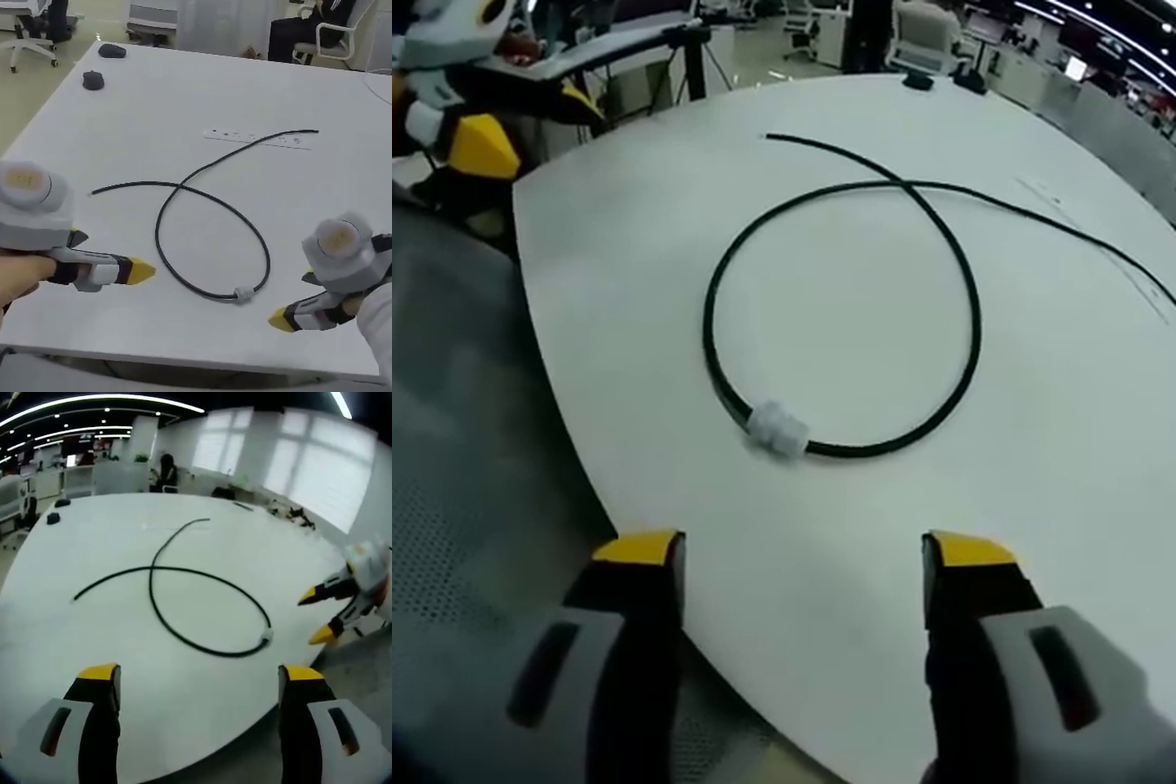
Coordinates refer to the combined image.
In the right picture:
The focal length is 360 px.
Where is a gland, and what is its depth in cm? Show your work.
Position in the image: (776, 427)
Opposite edges: (752, 411), (805, 454)
Apparent span = √((805 - 752)² + (454 - 411)²) = 68 px
True span ≈ 3.4 cm
Depth = focal length · true span / apparent span = 360 · 3.4 / 68 = 18.0 cm
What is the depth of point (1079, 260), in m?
0.306
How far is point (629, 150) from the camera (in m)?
0.354
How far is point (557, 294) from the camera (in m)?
0.237
